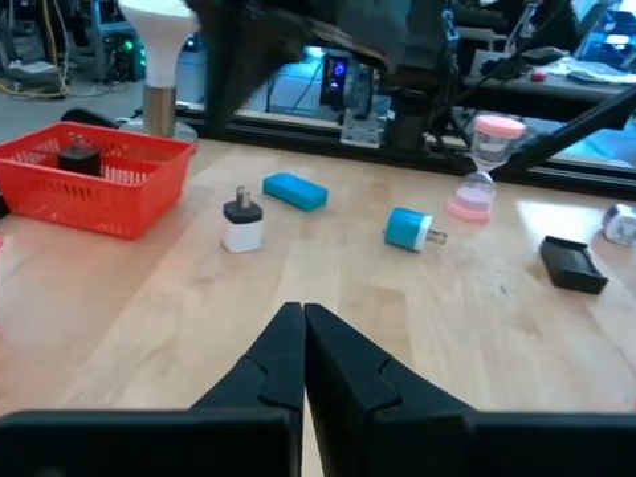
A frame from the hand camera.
<question>Pushing the hourglass at (500,130) over toward the blue block at (288,187): right or left, camera view?</question>
<answer>left</answer>
<question>Measured horizontally, which is nearer the left border of the photo: the blue block at (288,187) or the hourglass at (500,130)?</question>
<answer>the blue block</answer>
